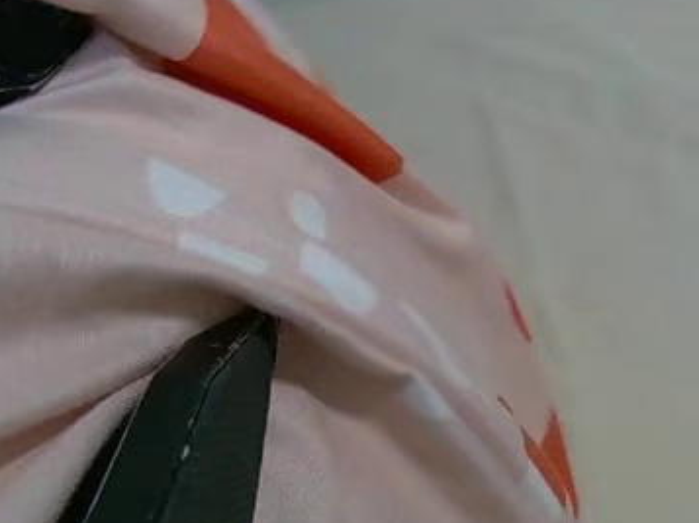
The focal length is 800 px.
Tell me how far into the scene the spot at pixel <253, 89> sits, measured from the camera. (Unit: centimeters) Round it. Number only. 15
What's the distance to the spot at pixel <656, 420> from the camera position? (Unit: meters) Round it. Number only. 0.49
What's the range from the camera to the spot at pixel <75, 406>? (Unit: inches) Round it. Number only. 4
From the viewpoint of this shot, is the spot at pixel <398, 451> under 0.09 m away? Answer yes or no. No
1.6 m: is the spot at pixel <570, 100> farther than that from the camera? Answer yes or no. No
